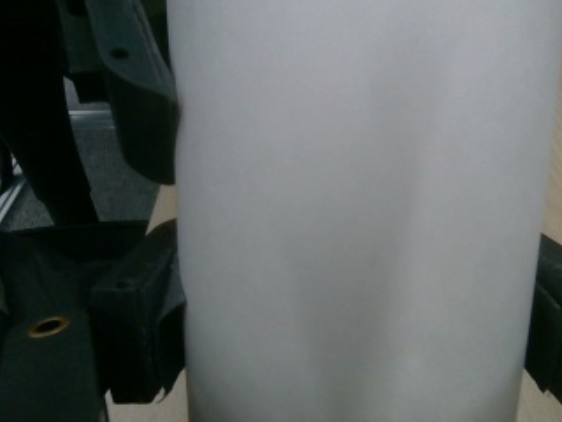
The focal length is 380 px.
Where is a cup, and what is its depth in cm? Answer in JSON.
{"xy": [360, 211], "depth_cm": 5.4}
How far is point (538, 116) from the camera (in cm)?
6.0
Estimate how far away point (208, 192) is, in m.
0.061
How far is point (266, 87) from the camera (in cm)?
5.3
